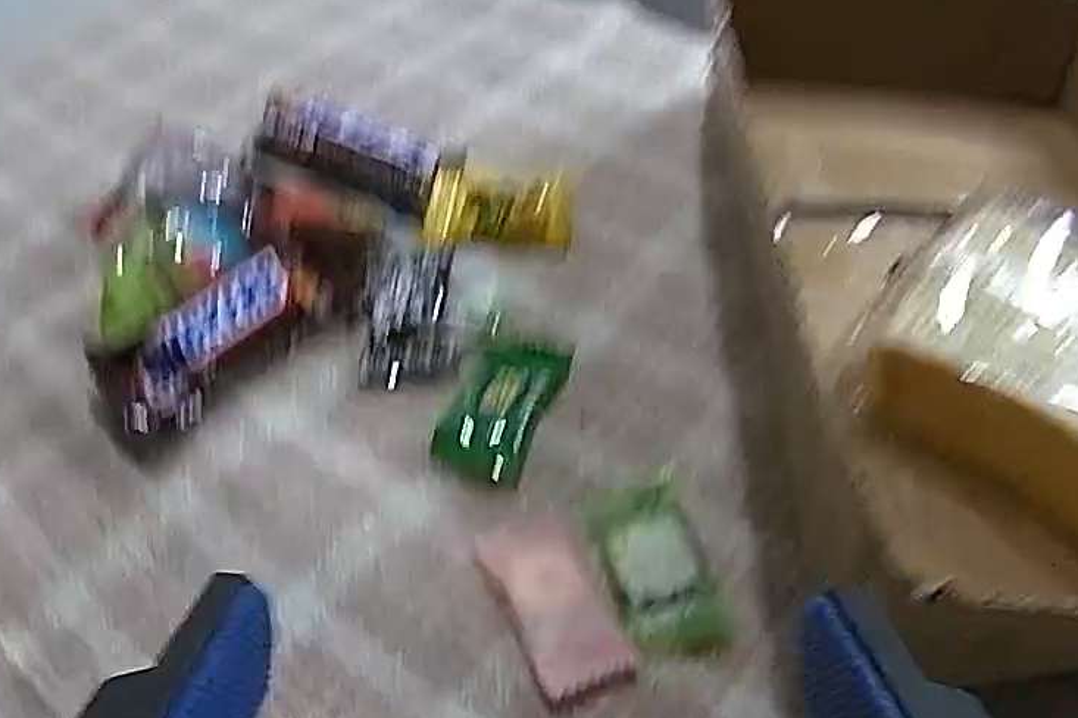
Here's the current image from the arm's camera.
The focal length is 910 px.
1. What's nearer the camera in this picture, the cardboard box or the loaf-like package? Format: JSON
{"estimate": "loaf-like package"}
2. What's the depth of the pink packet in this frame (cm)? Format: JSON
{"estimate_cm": 20.7}
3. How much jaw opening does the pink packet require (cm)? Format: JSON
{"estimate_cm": 2.1}
